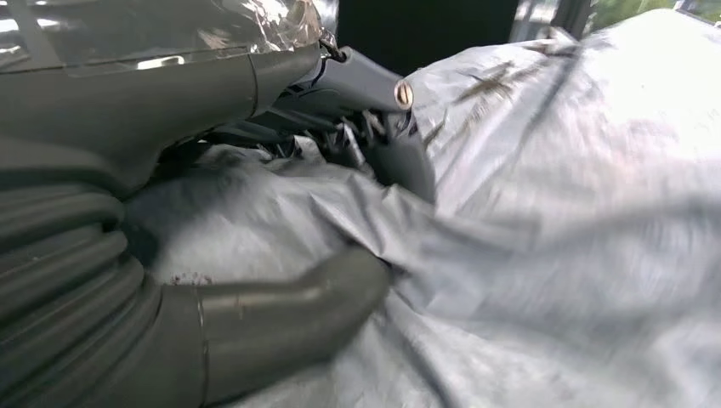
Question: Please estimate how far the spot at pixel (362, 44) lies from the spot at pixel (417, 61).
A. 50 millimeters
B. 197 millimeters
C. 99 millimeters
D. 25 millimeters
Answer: A. 50 millimeters

